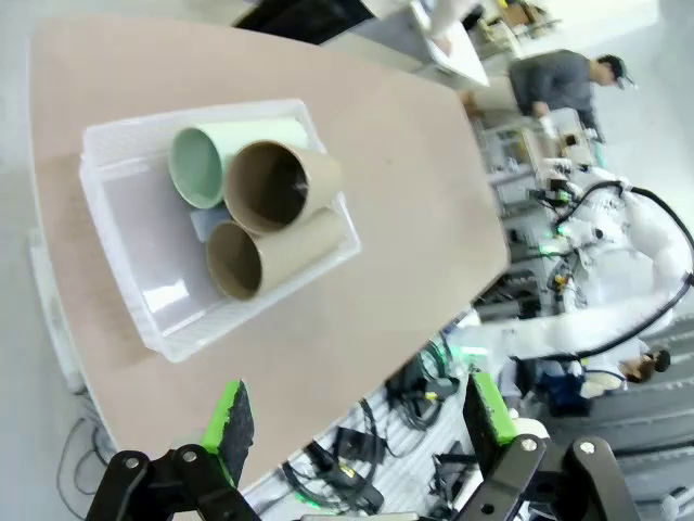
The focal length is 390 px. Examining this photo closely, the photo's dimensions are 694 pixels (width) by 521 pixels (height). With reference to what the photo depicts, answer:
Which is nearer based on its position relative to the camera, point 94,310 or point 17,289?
point 94,310

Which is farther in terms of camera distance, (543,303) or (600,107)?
(600,107)

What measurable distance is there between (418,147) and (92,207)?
2.224 ft

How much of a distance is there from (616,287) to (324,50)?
254.2 cm

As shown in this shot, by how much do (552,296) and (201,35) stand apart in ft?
8.55

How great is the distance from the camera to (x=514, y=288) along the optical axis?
268.9cm

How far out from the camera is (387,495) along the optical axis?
2.460 feet

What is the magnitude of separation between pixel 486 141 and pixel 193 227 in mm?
4028

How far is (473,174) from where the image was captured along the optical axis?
1.04 metres

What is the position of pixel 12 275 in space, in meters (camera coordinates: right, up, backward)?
(-0.882, -0.023, -0.767)

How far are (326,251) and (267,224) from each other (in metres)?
0.11

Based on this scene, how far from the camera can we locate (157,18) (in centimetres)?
39.5

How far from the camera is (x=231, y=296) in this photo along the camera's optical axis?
40.6 cm

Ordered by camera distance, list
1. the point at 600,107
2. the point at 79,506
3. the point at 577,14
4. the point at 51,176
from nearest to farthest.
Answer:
the point at 51,176 < the point at 79,506 < the point at 577,14 < the point at 600,107

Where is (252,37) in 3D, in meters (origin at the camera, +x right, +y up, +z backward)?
(-0.143, 0.346, -0.514)

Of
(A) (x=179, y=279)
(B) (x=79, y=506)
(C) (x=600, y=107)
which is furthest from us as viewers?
(C) (x=600, y=107)

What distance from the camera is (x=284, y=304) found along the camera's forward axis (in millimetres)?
477

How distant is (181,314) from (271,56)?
408 mm

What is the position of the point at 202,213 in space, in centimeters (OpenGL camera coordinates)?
(-16.1, 5.9, -41.5)

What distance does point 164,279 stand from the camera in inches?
14.46

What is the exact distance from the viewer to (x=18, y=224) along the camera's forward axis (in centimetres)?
80.0

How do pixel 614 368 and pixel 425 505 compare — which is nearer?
pixel 425 505

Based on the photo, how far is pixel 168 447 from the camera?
1.059ft
